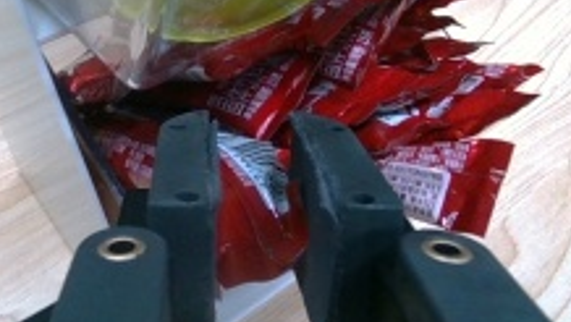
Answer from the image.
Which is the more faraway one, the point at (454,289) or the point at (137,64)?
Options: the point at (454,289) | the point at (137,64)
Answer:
the point at (137,64)
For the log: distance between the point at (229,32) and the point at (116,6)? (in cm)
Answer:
2.7 cm
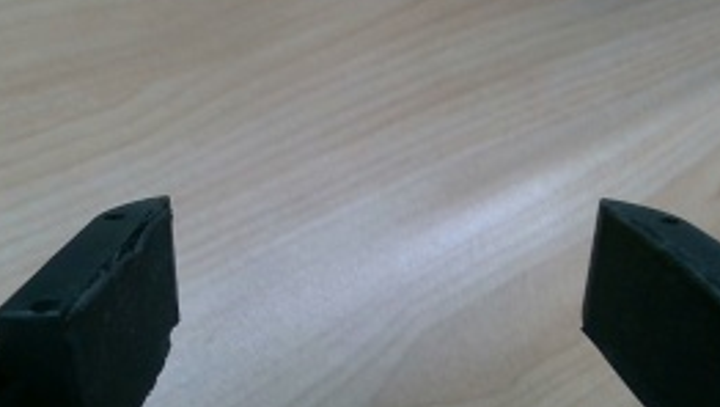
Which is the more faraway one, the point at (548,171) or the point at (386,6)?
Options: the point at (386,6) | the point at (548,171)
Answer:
the point at (386,6)
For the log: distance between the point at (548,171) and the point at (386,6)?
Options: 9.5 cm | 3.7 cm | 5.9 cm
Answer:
9.5 cm
